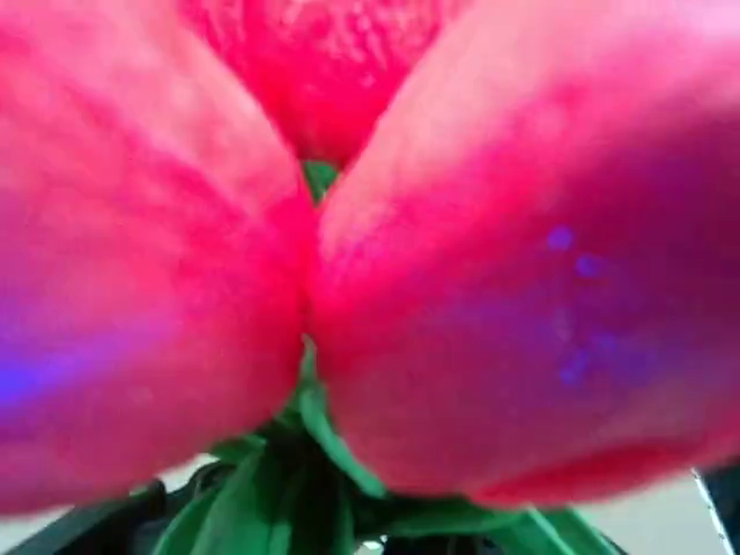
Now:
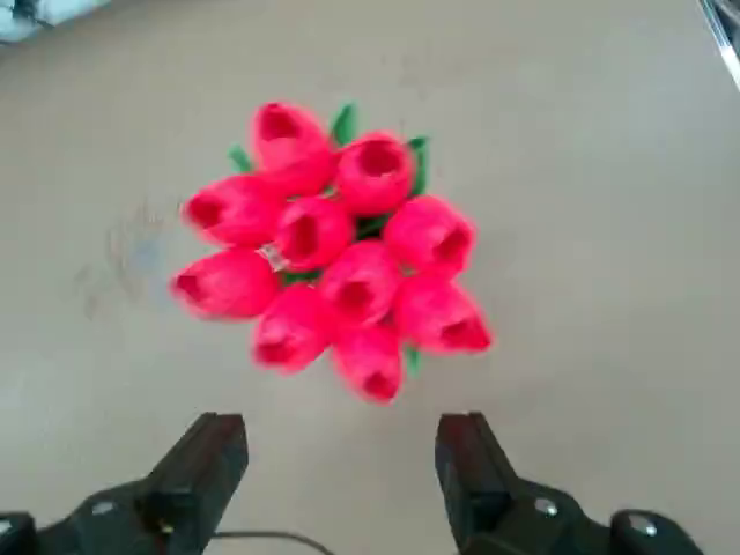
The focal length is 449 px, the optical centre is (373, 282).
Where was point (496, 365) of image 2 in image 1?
out of view
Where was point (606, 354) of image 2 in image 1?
out of view
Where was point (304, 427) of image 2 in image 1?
out of view
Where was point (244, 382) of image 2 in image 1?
out of view
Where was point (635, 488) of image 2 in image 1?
out of view
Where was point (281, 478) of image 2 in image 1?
out of view
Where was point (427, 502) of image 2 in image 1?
out of view
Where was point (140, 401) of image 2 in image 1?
out of view
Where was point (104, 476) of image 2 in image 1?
out of view
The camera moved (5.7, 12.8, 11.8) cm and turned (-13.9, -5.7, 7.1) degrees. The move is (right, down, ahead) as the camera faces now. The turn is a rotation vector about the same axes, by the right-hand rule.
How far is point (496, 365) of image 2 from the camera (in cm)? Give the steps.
Match in image 1: out of view, so can't triangulate
Depth by eye ≈ 49.6 cm
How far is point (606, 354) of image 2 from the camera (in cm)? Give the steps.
Match in image 1: out of view, so can't triangulate
Depth by eye ≈ 49.3 cm
